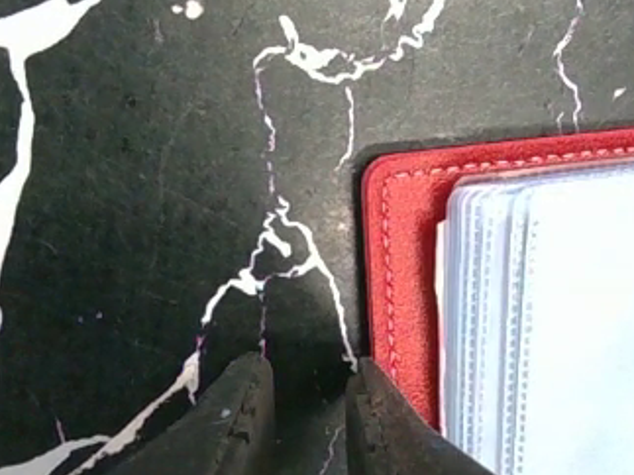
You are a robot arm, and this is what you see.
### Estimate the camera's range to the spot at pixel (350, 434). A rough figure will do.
Estimated at 14 centimetres.

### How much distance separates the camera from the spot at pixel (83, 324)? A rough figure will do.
I'd say 14 centimetres.

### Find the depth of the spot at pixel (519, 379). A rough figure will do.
It's about 15 centimetres away.

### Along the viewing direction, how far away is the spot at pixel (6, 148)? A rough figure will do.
Close to 13 centimetres.

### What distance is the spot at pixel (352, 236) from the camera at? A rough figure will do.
I'd estimate 15 centimetres.

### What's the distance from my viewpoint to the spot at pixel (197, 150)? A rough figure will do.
The spot at pixel (197, 150) sits about 14 centimetres away.

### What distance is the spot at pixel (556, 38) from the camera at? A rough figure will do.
Its depth is about 14 centimetres.

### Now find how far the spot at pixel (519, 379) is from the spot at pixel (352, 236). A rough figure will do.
It's about 4 centimetres.

